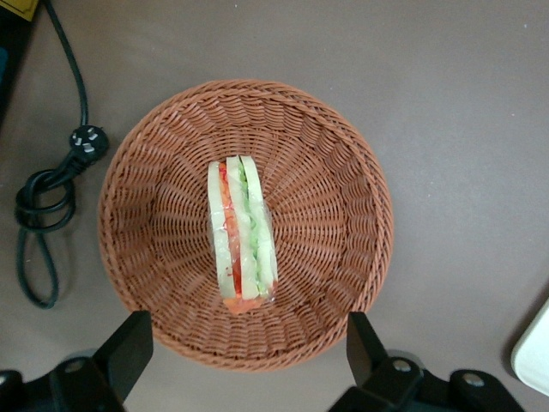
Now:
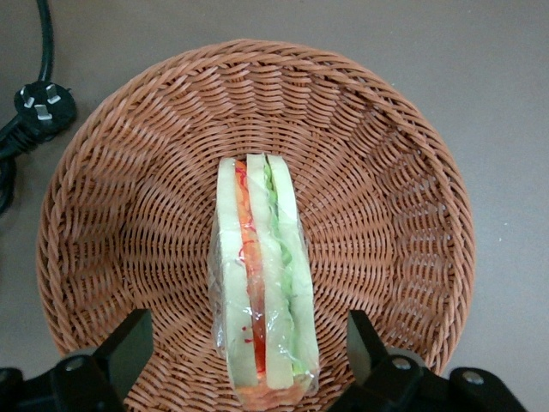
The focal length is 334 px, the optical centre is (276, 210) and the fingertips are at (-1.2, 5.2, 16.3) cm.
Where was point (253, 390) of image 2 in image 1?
[233, 300]
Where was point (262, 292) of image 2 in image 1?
[237, 247]
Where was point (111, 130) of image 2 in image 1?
[133, 154]
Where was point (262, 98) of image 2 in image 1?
[233, 116]
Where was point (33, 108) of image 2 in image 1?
[82, 145]
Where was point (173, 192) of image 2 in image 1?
[181, 190]
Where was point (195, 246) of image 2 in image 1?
[201, 225]
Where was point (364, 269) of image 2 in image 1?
[322, 228]
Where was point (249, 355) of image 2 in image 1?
[230, 282]
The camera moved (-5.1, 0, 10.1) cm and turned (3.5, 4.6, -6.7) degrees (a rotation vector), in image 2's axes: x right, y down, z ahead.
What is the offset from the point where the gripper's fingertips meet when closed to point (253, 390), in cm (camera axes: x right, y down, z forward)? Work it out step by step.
Match in image 1: (233, 300)
Lens distortion: small
Corrected for the turn = (233, 300) rotated by (-3.5, -4.6, 6.7) degrees = (193, 316)
Disparity in y = 316 - 390 = -74 px
Pixels from centre = 316 - 210 = 106 px
Depth = (focal length · move down - pixels from centre · move ahead) / disparity = (334 · 0 - 106 · 10.1) / (-74) = (0 - 1070.6) / (-74) = -1070.6 / (-74) = 14.5 cm
Right of the camera = (x - centre x) · depth / focal length = (253 - 276) · 14.5 / 334 = -1.0 cm
Down from the camera = (y - centre y) · depth / focal length = (390 - 210) · 14.5 / 334 = 7.8 cm
Offset = (right, down, depth) - fingertips = (-1.0, 7.8, 14.5) - (-1.2, 5.2, 16.3) = (0.2, 2.6, -1.8) cm
Between the fingers? no
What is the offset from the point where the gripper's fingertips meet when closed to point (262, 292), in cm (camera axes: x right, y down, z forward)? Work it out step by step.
Match in image 1: (237, 247)
Lens distortion: small
Corrected for the turn = (237, 247) rotated by (-3.5, -4.6, 6.7) degrees = (204, 262)
Disparity in x = 204 - 262 = -58 px
Pixels from centre = 204 - 276 = -72 px
Depth = (focal length · move right - pixels from centre · move ahead) / disparity = (334 · (-5.1) - (-72) · 10.1) / (-58) = (-1703.4 - (-727.2)) / (-58) = -976.2 / (-58) = 16.8 cm
Right of the camera = (x - centre x) · depth / focal length = (262 - 276) · 16.8 / 334 = -0.7 cm
Down from the camera = (y - centre y) · depth / focal length = (292 - 210) · 16.8 / 334 = 4.1 cm
Offset = (right, down, depth) - fingertips = (-0.7, 4.1, 16.8) - (-1.2, 5.2, 16.3) = (0.5, -1.1, 0.5) cm
Between the fingers? maybe
